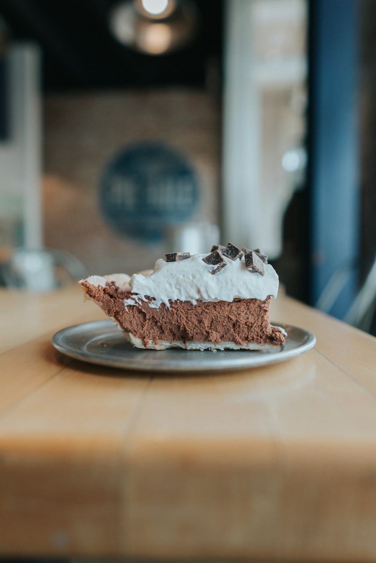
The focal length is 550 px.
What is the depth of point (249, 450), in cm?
26.0
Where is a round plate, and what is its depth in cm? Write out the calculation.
Position in the image: (171, 360)
Edges: (53, 344), (313, 346)
Apparent size = sqrt((313 - 53)^2 + (346 - 344)^2) = 260 px
True size ≈ 17.6 cm
Depth = focal length * true size / apparent size = 550 * 17.6 / 260 = 37.2 cm
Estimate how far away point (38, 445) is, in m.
0.27
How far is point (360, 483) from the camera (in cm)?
25.5
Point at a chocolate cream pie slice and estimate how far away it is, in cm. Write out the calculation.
Position in the image: (194, 301)
Edges: (86, 297), (275, 297)
Apparent size = 275 - 86 = 189 px
True size ≈ 13.6 cm
Depth = focal length * true size / apparent size = 550 * 13.6 / 189 = 39.6 cm
